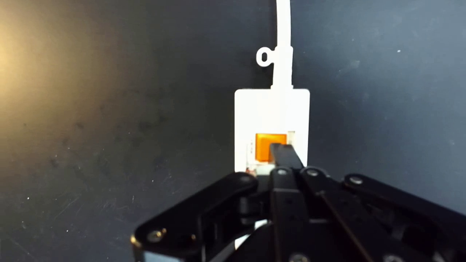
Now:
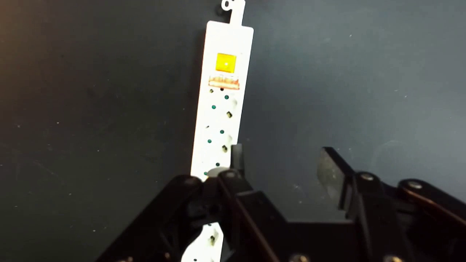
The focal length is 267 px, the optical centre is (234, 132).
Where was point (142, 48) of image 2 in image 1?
[98, 107]
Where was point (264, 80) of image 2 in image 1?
hidden
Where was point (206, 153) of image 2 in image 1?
hidden
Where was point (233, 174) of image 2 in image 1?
on the gripper
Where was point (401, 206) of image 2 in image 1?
on the gripper
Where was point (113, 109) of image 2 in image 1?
[77, 181]
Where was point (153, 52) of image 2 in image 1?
[110, 110]
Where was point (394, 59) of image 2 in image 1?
out of view
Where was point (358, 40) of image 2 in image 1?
[415, 53]
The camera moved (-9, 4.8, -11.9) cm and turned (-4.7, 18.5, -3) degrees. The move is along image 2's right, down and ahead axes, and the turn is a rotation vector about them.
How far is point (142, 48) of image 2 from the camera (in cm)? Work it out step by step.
Same point in image 1: (98, 107)
Lens distortion: small
With the camera's turn undone = (98, 107) rotated by (4.7, -18.5, 3) degrees = (-38, 63)
Shift in x = -38 - 142 = -180 px
Pixels from centre = -38 - 234 = -272 px
Depth = (focal length · move right - pixels from centre · move ahead) / shift = (267 · (-9) - (-272) · (-11.9)) / (-180) = (-2403 - 3236.8) / (-180) = -5639.8 / (-180) = 31.3 cm
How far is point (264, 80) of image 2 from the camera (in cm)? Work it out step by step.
Same point in image 1: hidden, so can't triangulate
Depth ≈ 33.6 cm
